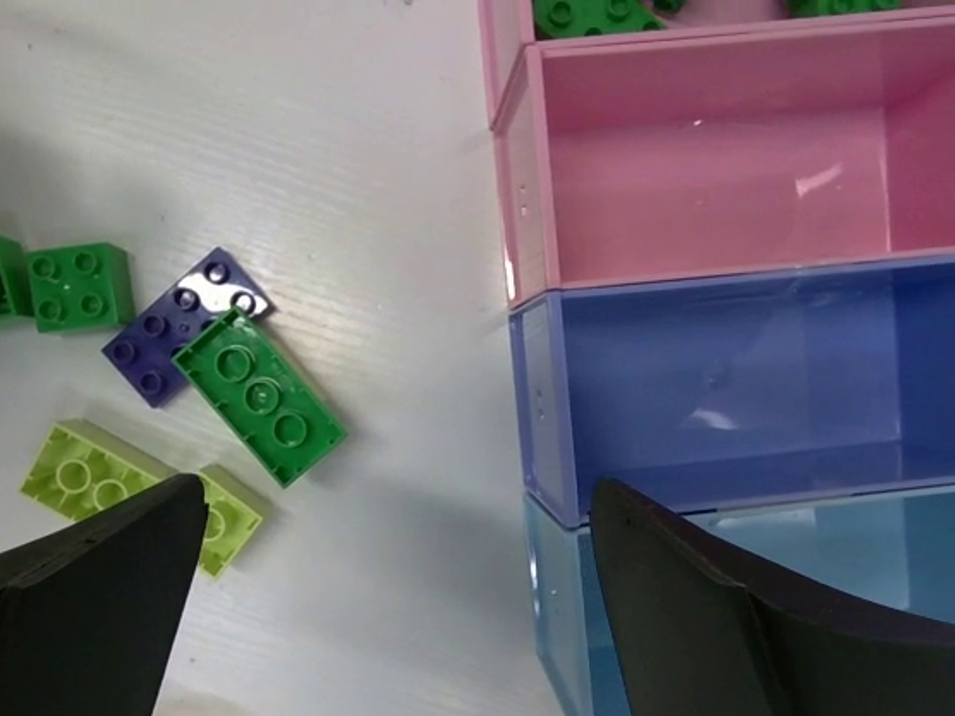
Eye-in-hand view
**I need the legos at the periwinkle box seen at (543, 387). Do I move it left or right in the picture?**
Right

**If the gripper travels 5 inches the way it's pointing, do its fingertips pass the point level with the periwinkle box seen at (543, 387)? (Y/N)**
Y

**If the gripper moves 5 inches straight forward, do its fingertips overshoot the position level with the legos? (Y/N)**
Y

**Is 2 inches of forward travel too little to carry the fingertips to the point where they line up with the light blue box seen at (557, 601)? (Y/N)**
N

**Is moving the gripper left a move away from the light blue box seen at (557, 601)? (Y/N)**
Y

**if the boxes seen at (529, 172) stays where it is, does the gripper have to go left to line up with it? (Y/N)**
N

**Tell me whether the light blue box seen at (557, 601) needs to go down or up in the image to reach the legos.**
Up

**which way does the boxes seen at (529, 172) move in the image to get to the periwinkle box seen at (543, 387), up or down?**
Down

